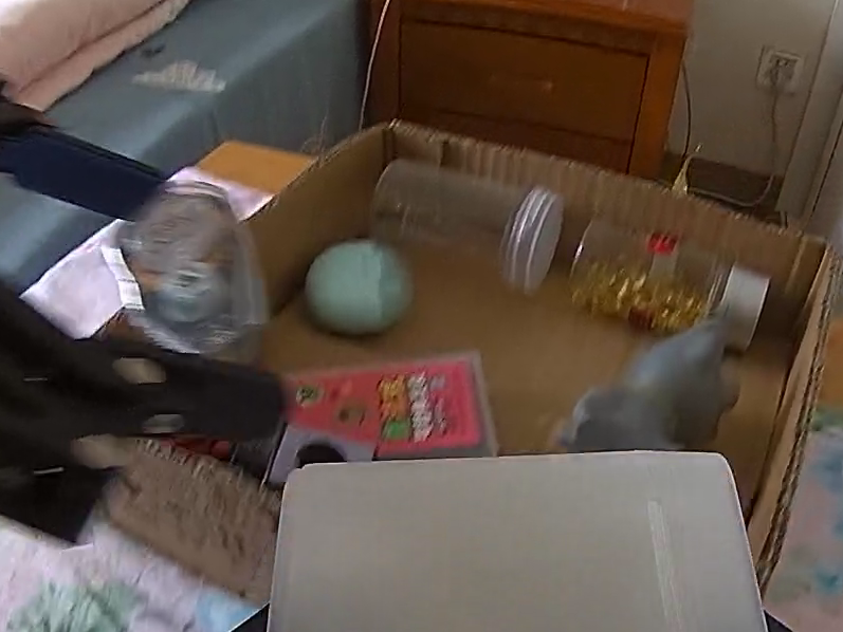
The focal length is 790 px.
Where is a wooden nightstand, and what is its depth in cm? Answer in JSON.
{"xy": [541, 54], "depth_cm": 105.7}
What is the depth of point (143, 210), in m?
0.209
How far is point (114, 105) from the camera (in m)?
0.754
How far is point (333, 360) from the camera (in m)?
0.351
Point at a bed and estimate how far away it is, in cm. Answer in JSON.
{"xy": [149, 54], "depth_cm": 85.3}
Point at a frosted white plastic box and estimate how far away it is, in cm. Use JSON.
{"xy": [519, 614], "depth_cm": 11.2}
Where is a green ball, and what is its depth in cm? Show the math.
Location: (358, 289)
Edges: (305, 287), (413, 287)
Size in pixels = 413 − 305 = 108 px
Physical size ≈ 5.2 cm
Depth = focal length × physical size / size in pixels = 790 × 5.2 / 108 = 38.0 cm
